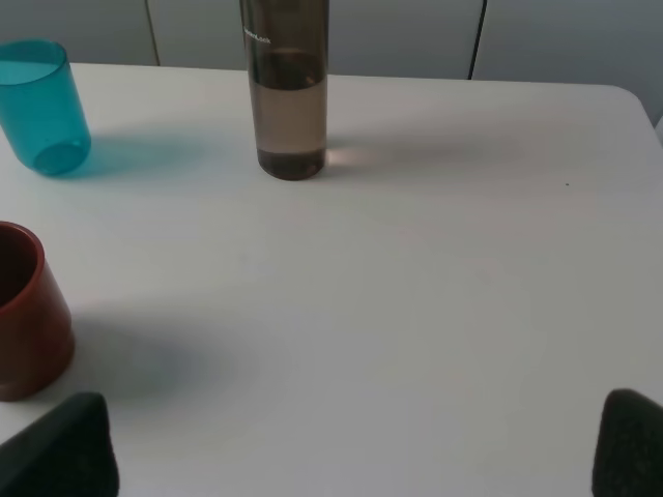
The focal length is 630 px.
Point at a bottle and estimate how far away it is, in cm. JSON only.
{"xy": [286, 31], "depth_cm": 44.3}
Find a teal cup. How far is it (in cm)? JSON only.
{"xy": [42, 119], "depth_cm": 50.0}
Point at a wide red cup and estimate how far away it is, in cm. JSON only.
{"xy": [35, 318], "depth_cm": 36.0}
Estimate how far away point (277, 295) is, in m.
0.457
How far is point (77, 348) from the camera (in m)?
0.421
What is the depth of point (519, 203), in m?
0.535
